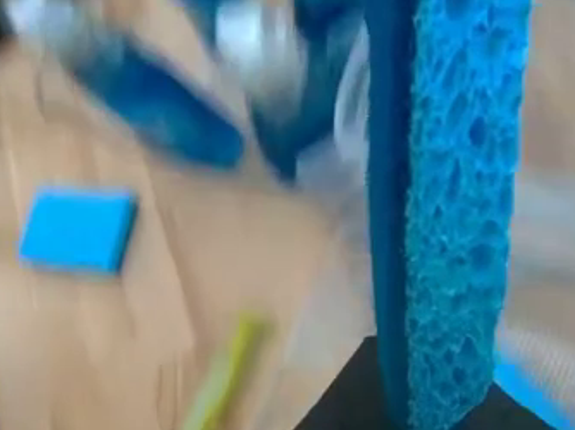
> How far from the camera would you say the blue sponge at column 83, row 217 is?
About 45.0 cm.
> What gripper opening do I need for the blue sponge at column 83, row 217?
It measures about 6.8 cm.
